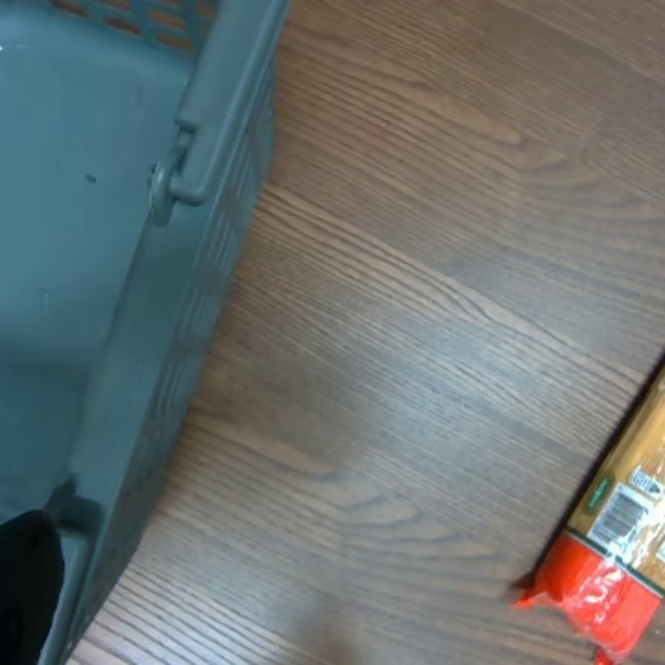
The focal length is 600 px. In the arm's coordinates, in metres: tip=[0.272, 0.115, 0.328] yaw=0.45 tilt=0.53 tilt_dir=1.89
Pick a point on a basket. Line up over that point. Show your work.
Basket: at (23, 139)
Going straight down, the gripper lands at: (330, 413)
Gap right in the image: about -0.215 m
Gap up in the image: about 0.188 m
Image right, in the arm's axes = (cos(yaw), sin(yaw)) = (cos(0.45), sin(0.45)) = (0.900, 0.435)
Image up, in the arm's axes = (-sin(yaw), cos(yaw)) = (-0.435, 0.900)
Move = gap right * image right + gap up * image up = -0.215 * (0.900, 0.435) + 0.188 * (-0.435, 0.900) = (-0.275, 0.076) m
Goal = tip + move = (0.272, 0.115) + (-0.275, 0.076) = (-0.003, 0.191) m
Length of the move = sqrt((-0.275)^2 + 0.076^2) = 0.285 m
Lined up already (within 0.02 m)? 0.285 >= 0.02, so no
